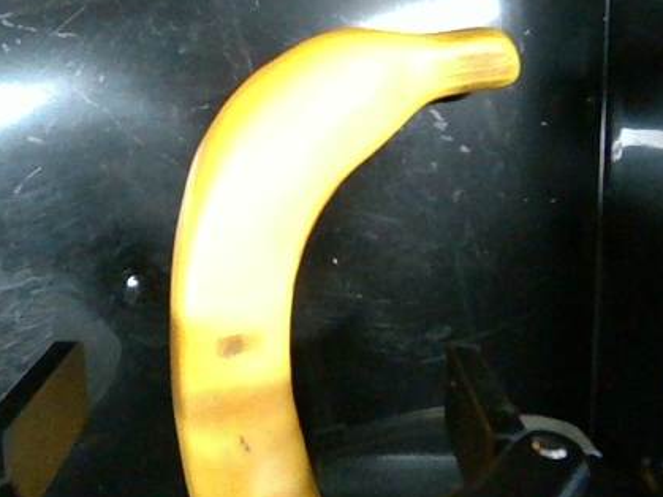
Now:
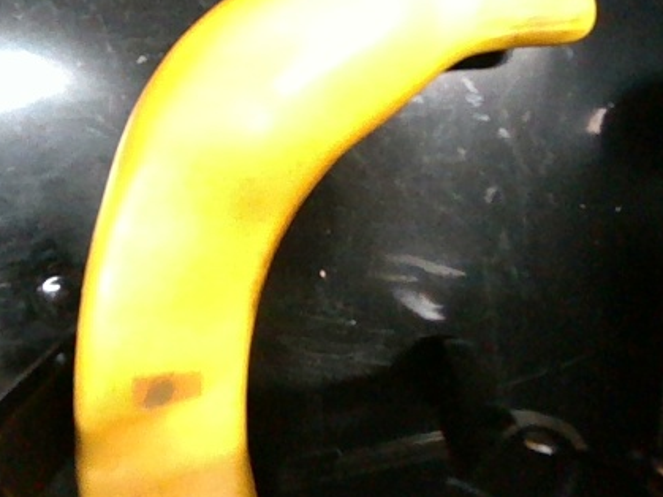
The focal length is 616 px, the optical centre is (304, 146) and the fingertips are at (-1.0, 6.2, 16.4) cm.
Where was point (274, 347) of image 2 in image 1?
[302, 318]
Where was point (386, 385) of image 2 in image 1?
[386, 342]
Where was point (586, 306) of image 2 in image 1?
[533, 274]
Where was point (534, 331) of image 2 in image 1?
[494, 295]
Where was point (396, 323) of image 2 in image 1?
[392, 295]
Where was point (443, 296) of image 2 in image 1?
[426, 273]
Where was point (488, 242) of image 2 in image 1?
[457, 231]
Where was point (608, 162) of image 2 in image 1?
[543, 166]
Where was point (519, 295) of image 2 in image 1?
[482, 268]
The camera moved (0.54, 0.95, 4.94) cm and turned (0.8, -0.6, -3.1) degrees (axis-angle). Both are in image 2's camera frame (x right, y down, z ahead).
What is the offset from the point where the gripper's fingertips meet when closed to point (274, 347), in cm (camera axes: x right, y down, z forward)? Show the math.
Same point in image 1: (302, 318)
Lens distortion: small
Corrected for the turn = (302, 318) rotated by (-0.8, 0.6, 3.1) degrees = (299, 327)
Shift in x = 299 - 274 = 25 px
Pixels from centre = 299 - 304 = -5 px
Depth = (focal length · move right - pixels from centre · move ahead) / shift = (616 · 0.54 - (-5) · 4.94) / 25 = (332.64 - (-24.7)) / 25 = 357.34 / 25 = 14.3 cm
Right of the camera = (x - centre x) · depth / focal length = (274 - 304) · 14.3 / 616 = -0.7 cm
Down from the camera = (y - centre y) · depth / focal length = (347 - 146) · 14.3 / 616 = 4.7 cm
From the fingertips = (right, down, depth) - fingertips = (-0.7, 4.7, 14.3) - (-1.0, 6.2, 16.4) = (0.3, -1.5, -2.1) cm
Between the fingers? maybe
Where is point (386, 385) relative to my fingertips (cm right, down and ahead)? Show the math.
Same point in image 1: (386, 342)
Lens distortion: small
Corrected for the turn = (386, 342) rotated by (-0.8, 0.6, 3.1) degrees = (382, 356)
Shift in y = 356 - 385 = -29 px
Pixels from centre = 356 - 146 = 210 px
Depth = (focal length · move down - pixels from centre · move ahead) / shift = (616 · 0.95 - 210 · 4.94) / (-29) = (585.2 - 1037.4) / (-29) = -452.2 / (-29) = 15.6 cm
Right of the camera = (x - centre x) · depth / focal length = (386 - 304) · 15.6 / 616 = 2.1 cm
Down from the camera = (y - centre y) · depth / focal length = (385 - 146) · 15.6 / 616 = 6.1 cm
From the fingertips = (right, down, depth) - fingertips = (2.1, 6.1, 15.6) - (-1.0, 6.2, 16.4) = (3.1, -0.1, -0.8) cm
Between the fingers? maybe
